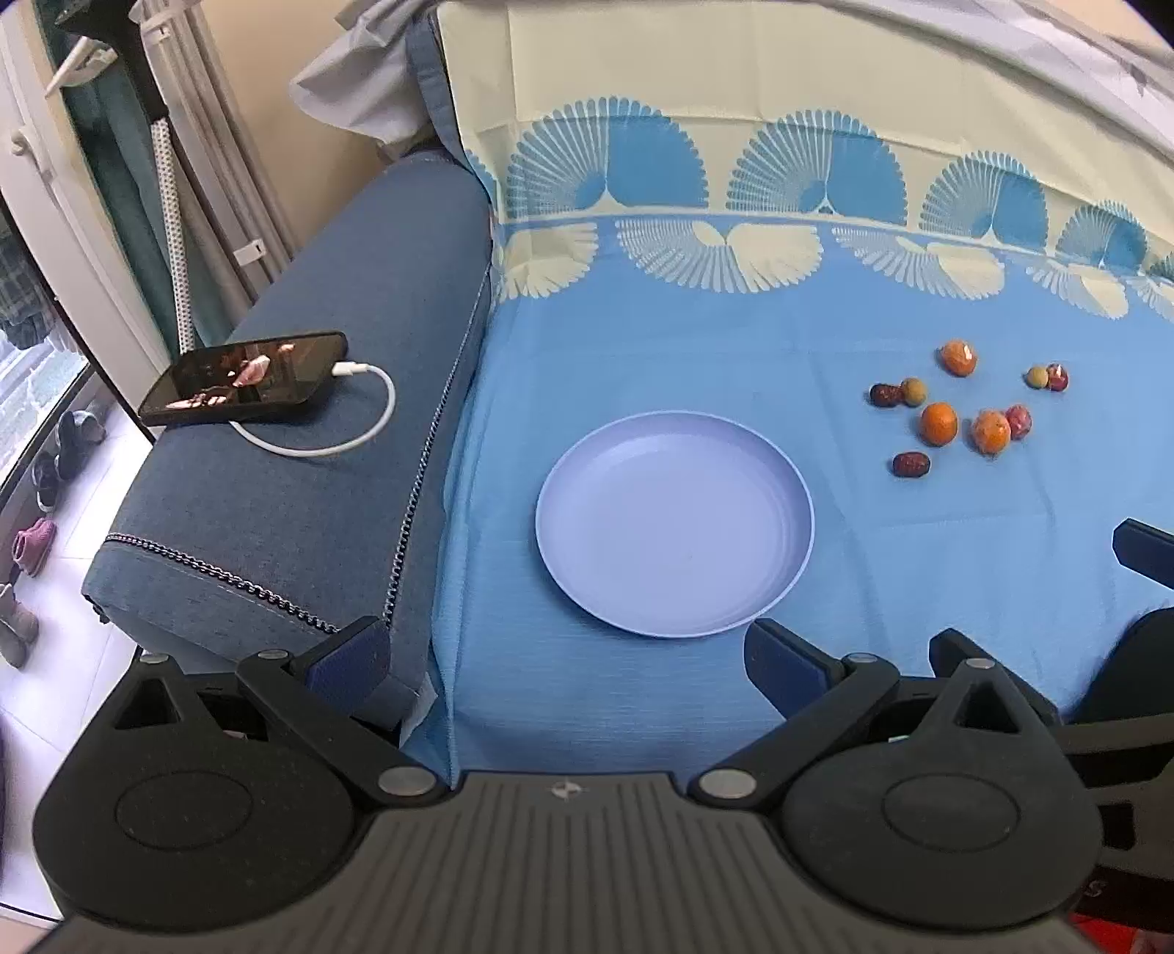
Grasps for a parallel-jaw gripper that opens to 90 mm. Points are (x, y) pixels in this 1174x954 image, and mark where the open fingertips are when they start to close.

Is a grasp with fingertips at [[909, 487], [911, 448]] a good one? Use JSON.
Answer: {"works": true}

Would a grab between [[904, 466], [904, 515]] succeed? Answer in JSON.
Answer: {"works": false, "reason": "finger_hits_object"}

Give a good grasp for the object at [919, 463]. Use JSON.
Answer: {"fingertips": [[908, 445], [911, 491]]}

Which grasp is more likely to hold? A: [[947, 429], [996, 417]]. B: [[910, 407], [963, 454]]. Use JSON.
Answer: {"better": "B", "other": "finger_hits_object"}

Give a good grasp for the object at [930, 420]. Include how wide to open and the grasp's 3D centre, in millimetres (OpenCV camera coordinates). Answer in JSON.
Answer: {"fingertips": [[909, 415], [963, 445]], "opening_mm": 58, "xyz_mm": [329, -54, 410]}

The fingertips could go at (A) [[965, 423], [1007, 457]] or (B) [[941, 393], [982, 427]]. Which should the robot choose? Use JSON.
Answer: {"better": "A", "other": "finger_hits_object"}

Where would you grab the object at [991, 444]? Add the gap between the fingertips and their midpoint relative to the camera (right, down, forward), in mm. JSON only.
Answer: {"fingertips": [[963, 416], [1013, 459]], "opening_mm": 66, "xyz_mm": [384, -48, 393]}

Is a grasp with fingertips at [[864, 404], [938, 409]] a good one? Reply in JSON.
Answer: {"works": false, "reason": "slips"}

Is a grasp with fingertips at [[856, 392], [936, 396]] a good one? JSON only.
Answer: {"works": true}

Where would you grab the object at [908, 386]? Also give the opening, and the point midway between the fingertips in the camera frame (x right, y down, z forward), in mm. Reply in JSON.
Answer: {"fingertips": [[859, 392], [933, 396]], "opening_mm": 83, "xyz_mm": [310, -91, 446]}

